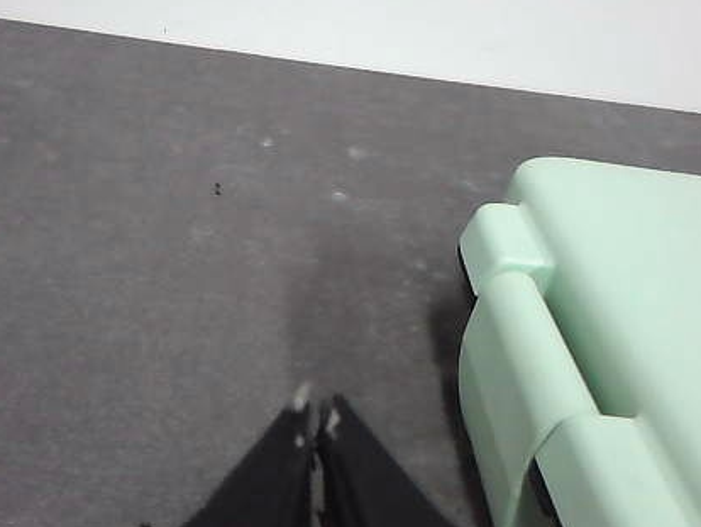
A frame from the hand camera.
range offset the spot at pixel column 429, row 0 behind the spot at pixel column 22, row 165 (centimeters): 24
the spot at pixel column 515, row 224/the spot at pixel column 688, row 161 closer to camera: spot at pixel column 515, row 224
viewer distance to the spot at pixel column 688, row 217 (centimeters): 32
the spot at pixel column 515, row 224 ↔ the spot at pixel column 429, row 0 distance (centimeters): 43
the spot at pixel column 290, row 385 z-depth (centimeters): 32
